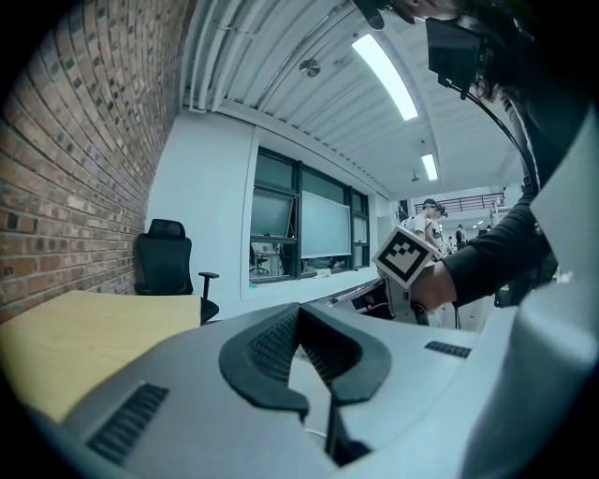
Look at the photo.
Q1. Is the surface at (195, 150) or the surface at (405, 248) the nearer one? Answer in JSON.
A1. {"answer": "surface at (405, 248)"}

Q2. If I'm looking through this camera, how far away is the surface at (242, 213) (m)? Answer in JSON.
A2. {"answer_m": 1.6}

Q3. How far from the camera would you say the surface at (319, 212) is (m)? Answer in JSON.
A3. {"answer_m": 2.9}

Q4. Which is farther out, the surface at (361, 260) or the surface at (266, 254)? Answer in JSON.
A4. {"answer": "surface at (361, 260)"}

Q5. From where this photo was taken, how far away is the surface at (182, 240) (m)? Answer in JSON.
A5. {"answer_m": 1.1}

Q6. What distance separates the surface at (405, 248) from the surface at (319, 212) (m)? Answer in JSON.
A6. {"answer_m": 2.8}

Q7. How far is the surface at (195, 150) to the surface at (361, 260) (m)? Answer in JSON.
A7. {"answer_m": 4.4}

